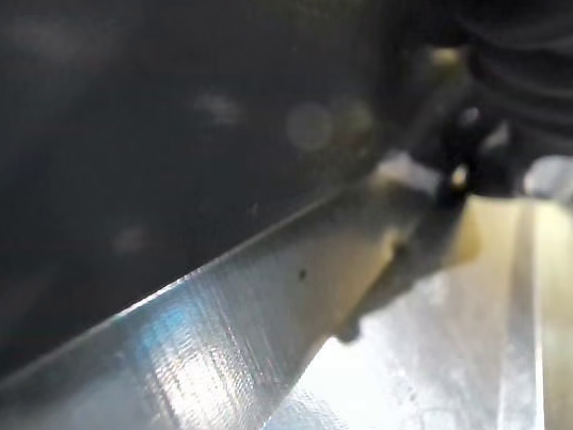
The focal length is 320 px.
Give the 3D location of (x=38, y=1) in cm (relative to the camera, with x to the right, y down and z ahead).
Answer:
(-2.4, -2.1, 3.2)

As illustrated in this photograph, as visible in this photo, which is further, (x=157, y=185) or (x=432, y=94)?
(x=432, y=94)

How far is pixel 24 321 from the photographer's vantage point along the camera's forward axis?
40mm

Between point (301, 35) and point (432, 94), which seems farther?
point (432, 94)

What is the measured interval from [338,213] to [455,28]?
48 millimetres

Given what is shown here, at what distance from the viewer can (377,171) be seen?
73mm

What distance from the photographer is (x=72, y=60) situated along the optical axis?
3.6 cm

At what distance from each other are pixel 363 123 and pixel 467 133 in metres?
0.050

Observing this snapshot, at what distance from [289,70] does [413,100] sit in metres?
0.042

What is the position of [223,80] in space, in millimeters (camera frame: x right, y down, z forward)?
(-9, -19, 45)

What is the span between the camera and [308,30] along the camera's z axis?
0.162 ft

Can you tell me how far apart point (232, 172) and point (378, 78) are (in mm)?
36

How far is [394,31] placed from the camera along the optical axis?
62 millimetres

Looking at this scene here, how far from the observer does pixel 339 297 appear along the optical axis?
6.7cm

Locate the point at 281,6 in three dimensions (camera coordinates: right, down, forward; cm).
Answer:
(-0.1, -2.9, 4.6)

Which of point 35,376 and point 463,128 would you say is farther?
point 463,128

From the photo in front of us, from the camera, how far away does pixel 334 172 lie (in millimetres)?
66

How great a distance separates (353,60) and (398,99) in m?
0.021

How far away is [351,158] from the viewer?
67mm

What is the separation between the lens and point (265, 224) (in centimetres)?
6.1
